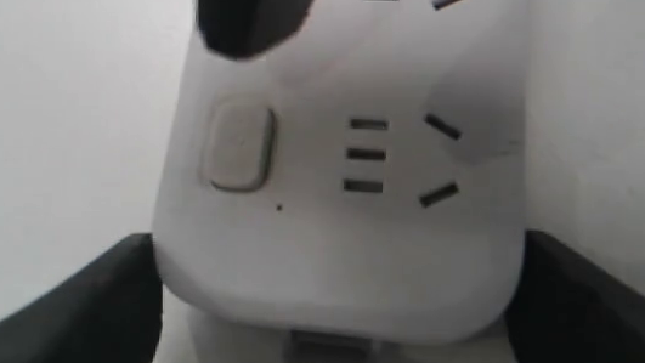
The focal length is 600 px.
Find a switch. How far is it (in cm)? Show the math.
Location: (238, 152)
Edges: (230, 191), (248, 99)
Apparent size = sqrt((248 - 230)^2 + (191 - 99)^2) = 94 px
Actual size: about 1.9 cm
Depth = focal length * actual size / apparent size = 600 * 1.9 / 94 = 12.1 cm
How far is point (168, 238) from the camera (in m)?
0.11
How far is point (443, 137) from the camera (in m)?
0.11
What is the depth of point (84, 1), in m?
0.17
